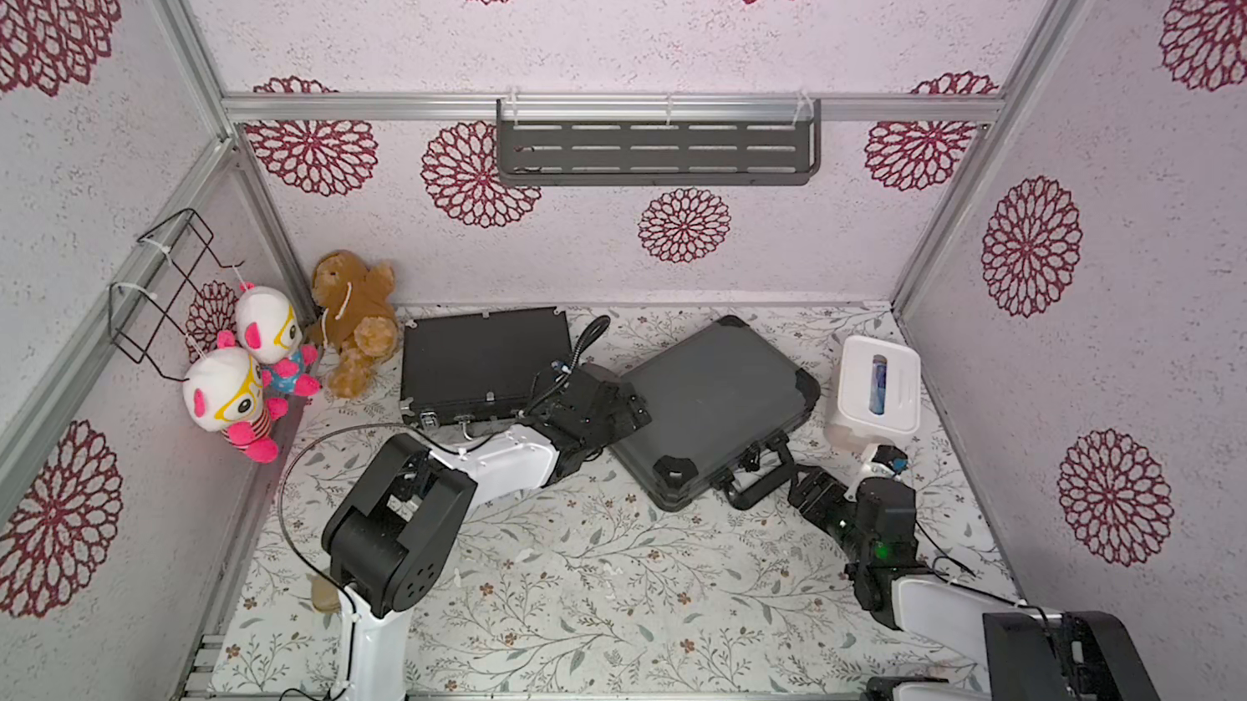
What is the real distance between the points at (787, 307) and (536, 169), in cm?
57.5
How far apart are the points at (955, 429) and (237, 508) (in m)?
1.246
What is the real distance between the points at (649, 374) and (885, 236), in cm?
54.6
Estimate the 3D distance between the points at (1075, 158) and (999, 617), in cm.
69.6
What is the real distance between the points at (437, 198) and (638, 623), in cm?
76.7
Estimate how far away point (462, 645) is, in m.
0.835
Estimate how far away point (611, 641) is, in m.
0.841
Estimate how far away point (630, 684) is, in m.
0.806
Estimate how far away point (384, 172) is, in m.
1.051
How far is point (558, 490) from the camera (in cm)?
98.7
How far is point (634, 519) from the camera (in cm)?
95.4
